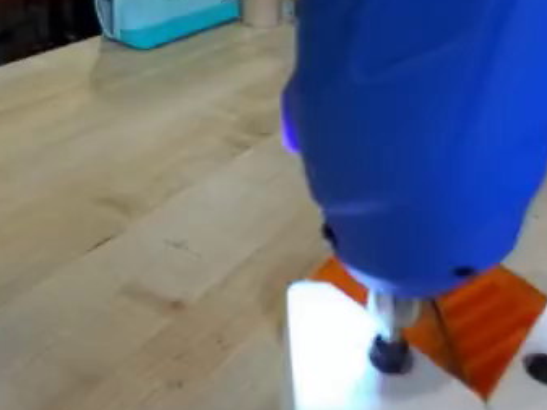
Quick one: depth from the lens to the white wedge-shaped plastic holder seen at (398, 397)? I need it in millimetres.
That's 90 mm.
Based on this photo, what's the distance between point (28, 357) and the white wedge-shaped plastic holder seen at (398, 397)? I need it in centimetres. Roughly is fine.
It comes to 30 cm.
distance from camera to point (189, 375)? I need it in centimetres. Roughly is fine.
Close to 34 cm.
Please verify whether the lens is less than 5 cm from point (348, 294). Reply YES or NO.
NO
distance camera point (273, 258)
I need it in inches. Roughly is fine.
Its depth is about 17 in.
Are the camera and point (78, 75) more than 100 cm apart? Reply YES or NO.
NO
